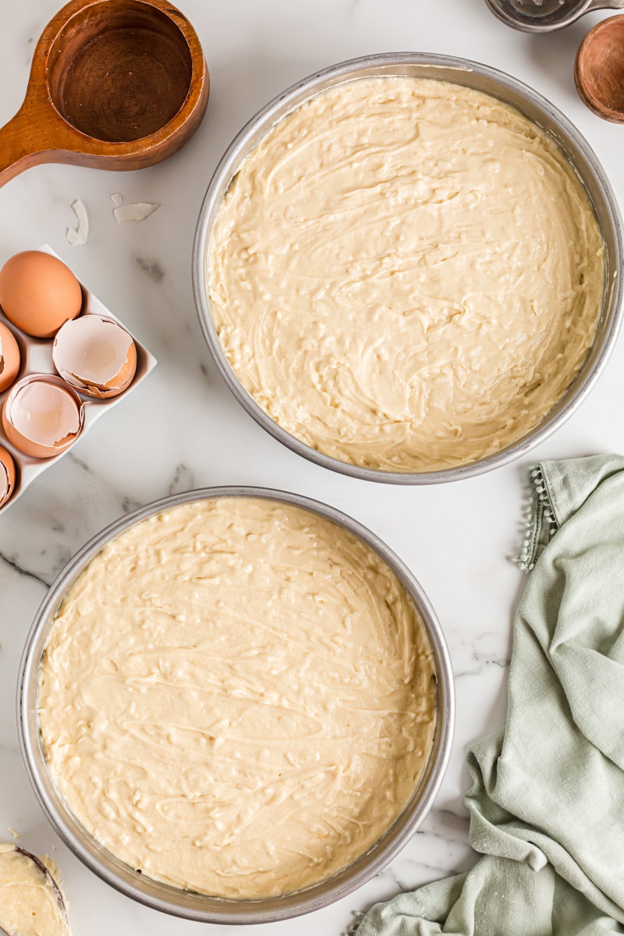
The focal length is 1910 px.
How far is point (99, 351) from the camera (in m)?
1.082
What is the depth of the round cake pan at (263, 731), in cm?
106.2
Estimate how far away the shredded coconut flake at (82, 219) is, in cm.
111.9
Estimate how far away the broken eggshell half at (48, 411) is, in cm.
108.1
